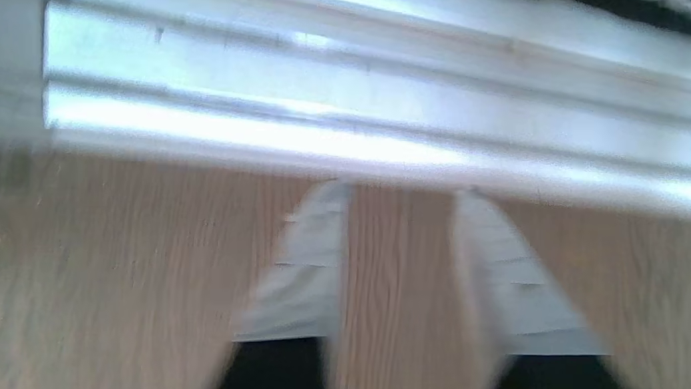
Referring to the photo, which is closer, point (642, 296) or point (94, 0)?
point (94, 0)

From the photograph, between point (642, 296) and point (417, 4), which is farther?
point (642, 296)

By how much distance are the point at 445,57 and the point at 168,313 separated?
0.28 m

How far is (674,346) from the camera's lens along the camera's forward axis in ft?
1.52

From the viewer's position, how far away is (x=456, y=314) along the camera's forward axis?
39.1cm

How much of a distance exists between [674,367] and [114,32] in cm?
61.8

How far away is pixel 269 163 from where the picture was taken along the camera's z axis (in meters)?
0.32

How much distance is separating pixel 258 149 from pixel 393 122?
0.09m

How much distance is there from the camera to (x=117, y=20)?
248mm

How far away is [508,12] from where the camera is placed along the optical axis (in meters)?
0.30

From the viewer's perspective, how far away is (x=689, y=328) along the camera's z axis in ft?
1.53

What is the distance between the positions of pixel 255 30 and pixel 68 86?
0.355ft

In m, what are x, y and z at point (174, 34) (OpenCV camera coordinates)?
(-0.098, -0.092, 0.256)

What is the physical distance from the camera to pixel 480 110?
308 millimetres

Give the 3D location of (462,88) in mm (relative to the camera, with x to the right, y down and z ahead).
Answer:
(82, -74, 302)

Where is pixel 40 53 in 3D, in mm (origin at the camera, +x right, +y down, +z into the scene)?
(-160, -74, 234)

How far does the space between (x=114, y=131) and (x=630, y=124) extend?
375mm

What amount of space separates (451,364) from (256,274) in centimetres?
20.1

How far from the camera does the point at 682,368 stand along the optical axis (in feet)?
1.54

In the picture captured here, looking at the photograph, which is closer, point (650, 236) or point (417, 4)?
point (417, 4)

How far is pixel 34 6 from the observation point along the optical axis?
228mm
